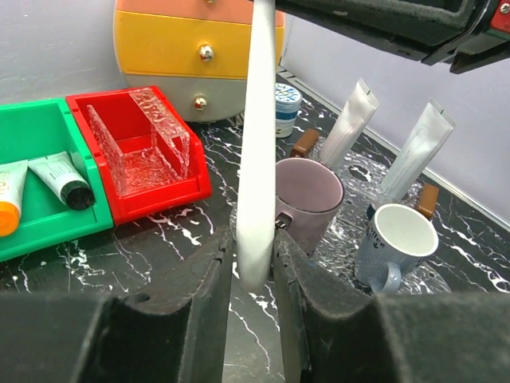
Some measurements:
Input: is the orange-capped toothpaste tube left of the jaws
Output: Yes
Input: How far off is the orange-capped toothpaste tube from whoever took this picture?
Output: Approximately 363 millimeters.
